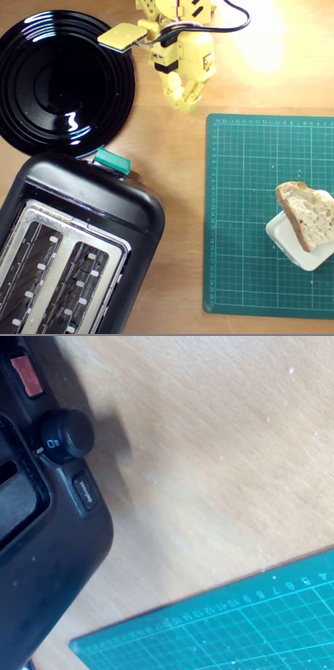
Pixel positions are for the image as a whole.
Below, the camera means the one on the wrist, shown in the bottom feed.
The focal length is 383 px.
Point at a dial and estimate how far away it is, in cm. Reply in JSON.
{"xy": [63, 436], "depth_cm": 24.3}
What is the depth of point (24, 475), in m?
0.237
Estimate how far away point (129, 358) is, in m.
0.270
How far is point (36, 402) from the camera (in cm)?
25.0
